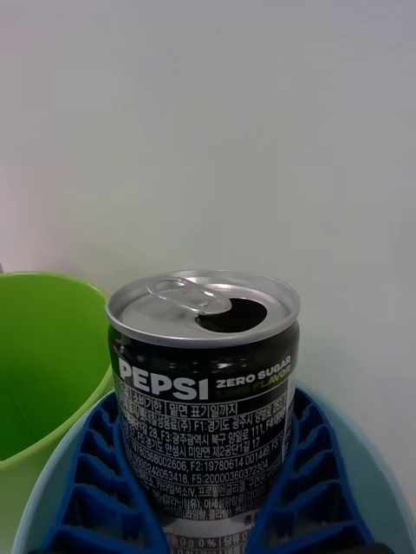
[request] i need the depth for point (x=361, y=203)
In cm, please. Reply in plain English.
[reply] Maybe 22.7 cm.
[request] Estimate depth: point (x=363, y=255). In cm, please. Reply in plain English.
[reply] Looks like 24.2 cm.
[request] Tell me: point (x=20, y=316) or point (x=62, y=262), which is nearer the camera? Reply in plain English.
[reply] Looks like point (x=20, y=316).
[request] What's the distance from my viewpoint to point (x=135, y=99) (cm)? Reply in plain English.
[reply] Its depth is about 27.8 cm.
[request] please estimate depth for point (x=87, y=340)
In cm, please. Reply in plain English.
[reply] Estimated at 30.0 cm.
